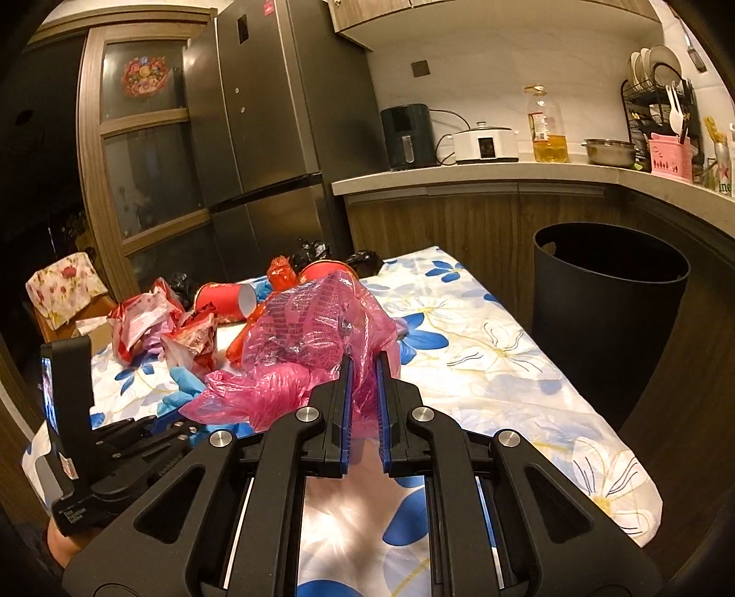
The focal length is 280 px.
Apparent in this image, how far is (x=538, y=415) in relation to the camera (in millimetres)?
162

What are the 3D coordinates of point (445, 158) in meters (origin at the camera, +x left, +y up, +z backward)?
(-0.386, 0.635, -1.178)

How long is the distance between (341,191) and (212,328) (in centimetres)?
81.1

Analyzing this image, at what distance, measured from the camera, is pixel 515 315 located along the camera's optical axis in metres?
0.890

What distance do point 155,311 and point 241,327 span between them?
14.5 centimetres

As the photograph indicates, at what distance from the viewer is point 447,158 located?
117.0 centimetres

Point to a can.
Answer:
[725, 173]

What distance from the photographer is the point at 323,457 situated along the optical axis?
0.066 meters

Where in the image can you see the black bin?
[605, 317]

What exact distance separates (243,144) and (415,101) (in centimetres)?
87.1

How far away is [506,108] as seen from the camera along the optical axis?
989mm

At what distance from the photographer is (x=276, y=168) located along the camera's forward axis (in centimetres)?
91.2

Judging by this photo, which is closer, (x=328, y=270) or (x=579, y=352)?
(x=579, y=352)

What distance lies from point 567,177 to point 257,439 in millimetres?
894

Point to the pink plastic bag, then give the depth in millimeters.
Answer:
[316,339], 141 millimeters

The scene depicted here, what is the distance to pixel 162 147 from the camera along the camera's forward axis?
1014 millimetres

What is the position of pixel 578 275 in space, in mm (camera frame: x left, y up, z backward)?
(-199, 16, -203)

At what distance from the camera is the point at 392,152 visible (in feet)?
3.690

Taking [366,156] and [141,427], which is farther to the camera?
[366,156]

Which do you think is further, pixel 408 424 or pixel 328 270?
pixel 328 270
